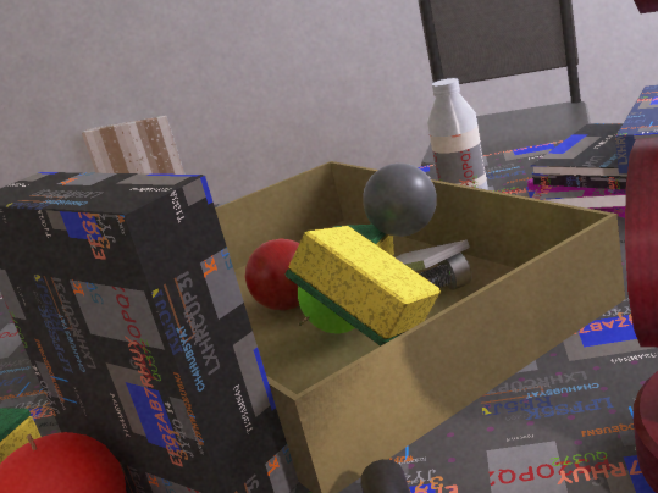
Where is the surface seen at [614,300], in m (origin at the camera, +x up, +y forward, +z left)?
(-0.043, 0.624, -0.227)

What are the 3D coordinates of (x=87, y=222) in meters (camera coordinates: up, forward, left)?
(0.012, 0.430, 0.125)

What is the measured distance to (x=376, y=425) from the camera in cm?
50.8

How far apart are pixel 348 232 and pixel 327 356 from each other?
11.0cm

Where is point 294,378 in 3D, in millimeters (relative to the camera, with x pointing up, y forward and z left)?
(-104, 637, 26)

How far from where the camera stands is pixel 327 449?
48.9 centimetres

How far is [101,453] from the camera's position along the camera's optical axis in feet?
1.64

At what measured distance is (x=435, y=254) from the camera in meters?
0.68

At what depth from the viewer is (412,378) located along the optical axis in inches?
20.36

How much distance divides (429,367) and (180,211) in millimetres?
197

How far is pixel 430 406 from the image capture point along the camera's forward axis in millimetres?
531

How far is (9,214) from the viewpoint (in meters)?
0.48

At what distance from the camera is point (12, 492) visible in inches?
18.53

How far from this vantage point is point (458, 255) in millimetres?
705
